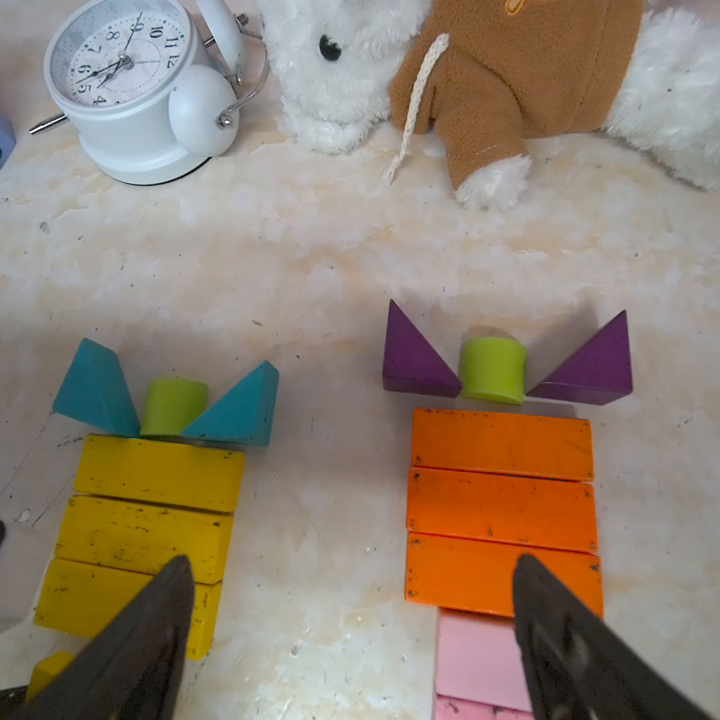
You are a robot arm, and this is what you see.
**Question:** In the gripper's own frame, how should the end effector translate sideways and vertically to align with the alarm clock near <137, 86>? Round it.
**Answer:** 14 centimetres to the left; 12 centimetres up

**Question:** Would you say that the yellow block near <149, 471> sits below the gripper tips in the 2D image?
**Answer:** no

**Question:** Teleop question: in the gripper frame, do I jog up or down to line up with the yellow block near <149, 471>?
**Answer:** down

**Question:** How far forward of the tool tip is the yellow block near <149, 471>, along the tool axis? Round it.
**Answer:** 11 centimetres

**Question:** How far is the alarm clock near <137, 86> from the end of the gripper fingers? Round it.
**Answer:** 30 centimetres

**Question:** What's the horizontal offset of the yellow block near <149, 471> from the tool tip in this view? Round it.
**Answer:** 11 centimetres to the left

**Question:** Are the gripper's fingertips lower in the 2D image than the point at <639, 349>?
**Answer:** yes

